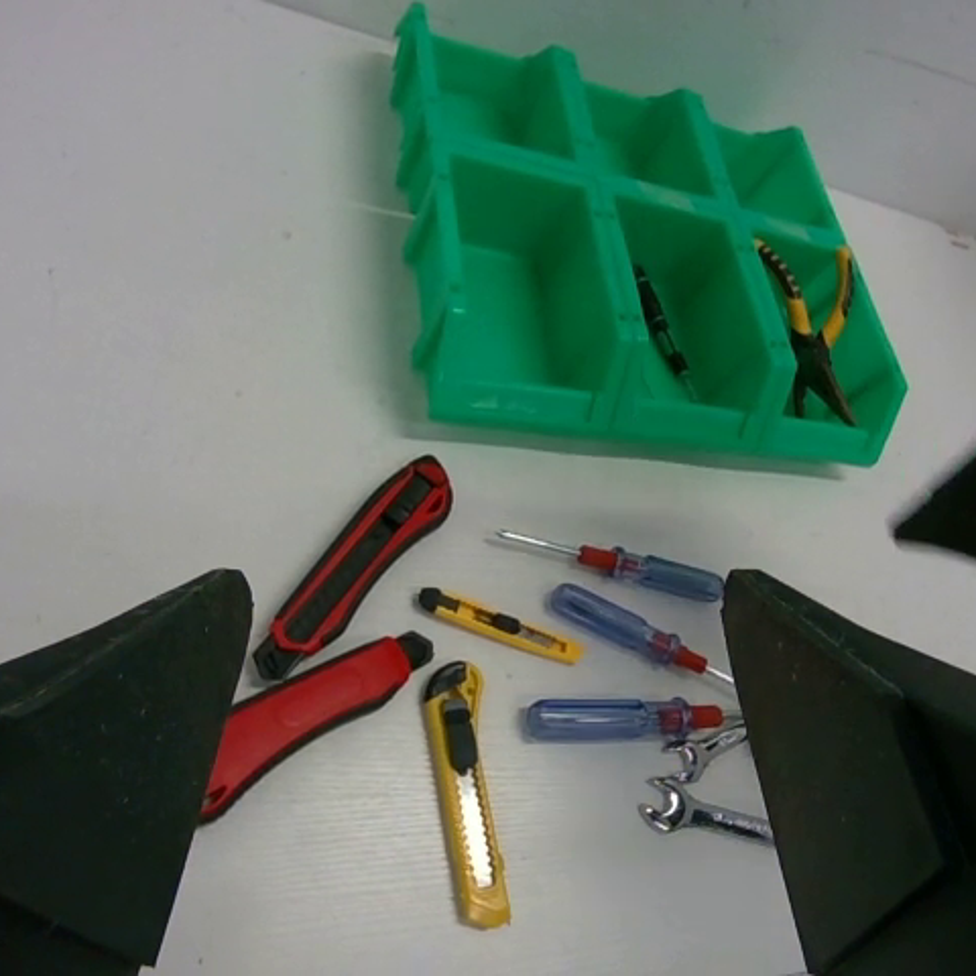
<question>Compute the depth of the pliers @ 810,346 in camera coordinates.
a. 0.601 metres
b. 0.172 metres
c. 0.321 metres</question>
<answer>a</answer>
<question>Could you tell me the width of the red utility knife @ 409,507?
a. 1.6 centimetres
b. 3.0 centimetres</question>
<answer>b</answer>
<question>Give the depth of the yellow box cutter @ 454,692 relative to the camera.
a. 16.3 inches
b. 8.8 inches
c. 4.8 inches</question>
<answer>a</answer>
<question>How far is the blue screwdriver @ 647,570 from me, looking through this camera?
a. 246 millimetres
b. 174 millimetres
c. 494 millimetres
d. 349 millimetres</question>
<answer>c</answer>
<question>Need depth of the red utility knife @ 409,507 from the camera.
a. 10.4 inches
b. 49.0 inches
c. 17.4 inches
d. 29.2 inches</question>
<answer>c</answer>
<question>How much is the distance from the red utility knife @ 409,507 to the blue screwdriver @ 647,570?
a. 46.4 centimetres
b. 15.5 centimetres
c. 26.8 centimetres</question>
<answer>b</answer>
